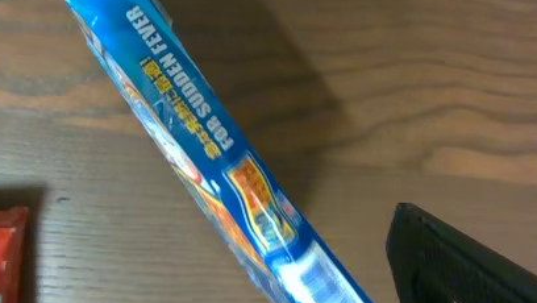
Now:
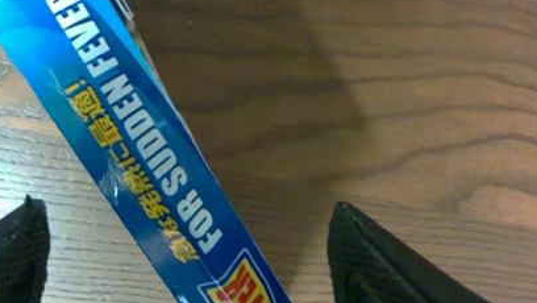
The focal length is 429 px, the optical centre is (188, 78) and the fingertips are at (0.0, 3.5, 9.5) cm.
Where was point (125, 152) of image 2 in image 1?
[175, 94]
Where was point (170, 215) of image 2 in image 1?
[203, 129]
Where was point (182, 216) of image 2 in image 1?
[209, 129]
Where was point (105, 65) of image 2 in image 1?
[160, 47]
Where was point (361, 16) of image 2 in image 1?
[325, 23]
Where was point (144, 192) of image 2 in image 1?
[187, 117]
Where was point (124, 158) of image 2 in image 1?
[174, 98]
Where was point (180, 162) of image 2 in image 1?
[206, 100]
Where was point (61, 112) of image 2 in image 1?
[137, 76]
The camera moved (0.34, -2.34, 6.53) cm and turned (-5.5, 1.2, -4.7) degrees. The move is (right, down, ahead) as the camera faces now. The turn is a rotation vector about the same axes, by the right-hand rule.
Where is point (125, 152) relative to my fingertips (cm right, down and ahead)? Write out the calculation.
Match in image 1: (175, 94)
Lens distortion: small
Corrected for the turn = (175, 94) rotated by (5.5, -1.2, 4.7) degrees = (166, 51)
Shift in y = 51 - 152 = -101 px
Pixels from centre = 51 - 78 = -27 px
Depth = (focal length * move down - pixels from centre * move ahead) / shift = (429 * (-2.34) - (-27) * 6.53) / (-101) = (-1003.86 - (-176.31)) / (-101) = -827.55 / (-101) = 8.2 cm
Right of the camera = (x - centre x) * depth / focal length = (125 - 188) * 8.2 / 429 = -1.2 cm
Down from the camera = (y - centre y) * depth / focal length = (152 - 78) * 8.2 / 429 = 1.4 cm
From the fingertips = (right, down, depth) - fingertips = (-1.2, 1.4, 8.2) - (0.0, 3.5, 9.5) = (-1.2, -2.1, -1.3) cm
Would closing now pinch that exact spot? no
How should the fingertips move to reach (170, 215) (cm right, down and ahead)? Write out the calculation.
Match in image 1: (203, 129)
Lens distortion: small
Corrected for the turn = (203, 129) rotated by (5.5, -1.2, 4.7) degrees = (191, 88)
Shift in y = 88 - 215 = -127 px
Pixels from centre = 88 - 78 = 10 px
Depth = (focal length * move down - pixels from centre * move ahead) / shift = (429 * (-2.34) - 10 * 6.53) / (-127) = (-1003.86 - 65.3) / (-127) = -1069.16 / (-127) = 8.4 cm
Right of the camera = (x - centre x) * depth / focal length = (170 - 188) * 8.4 / 429 = -0.4 cm
Down from the camera = (y - centre y) * depth / focal length = (215 - 78) * 8.4 / 429 = 2.7 cm
From the fingertips = (right, down, depth) - fingertips = (-0.4, 2.7, 8.4) - (0.0, 3.5, 9.5) = (-0.4, -0.8, -1.1) cm
Would closing now pinch that exact spot? maybe
